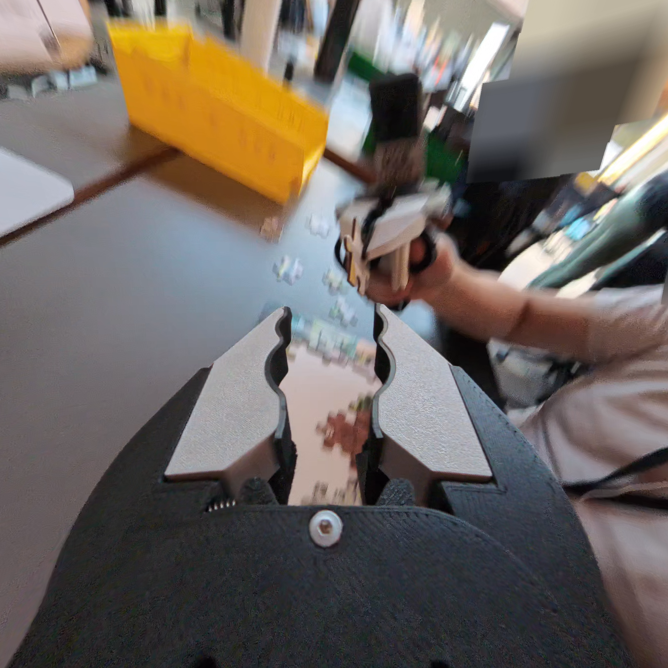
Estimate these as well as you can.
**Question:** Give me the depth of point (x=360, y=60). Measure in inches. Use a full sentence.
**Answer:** The camera is separated from point (x=360, y=60) by 49.4 in.

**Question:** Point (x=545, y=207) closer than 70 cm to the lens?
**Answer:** no

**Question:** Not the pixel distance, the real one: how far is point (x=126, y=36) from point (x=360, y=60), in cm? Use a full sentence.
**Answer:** Point (x=126, y=36) and point (x=360, y=60) are 126.1 cm apart.

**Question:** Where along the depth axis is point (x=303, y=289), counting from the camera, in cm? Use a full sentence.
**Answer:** Point (x=303, y=289) appears at a camera distance of 39.0 cm.

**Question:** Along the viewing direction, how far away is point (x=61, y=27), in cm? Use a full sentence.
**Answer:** The distance from the camera to point (x=61, y=27) is 22.7 cm.

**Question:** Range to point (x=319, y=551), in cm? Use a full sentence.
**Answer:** The camera sees point (x=319, y=551) at a depth of 4.7 cm.

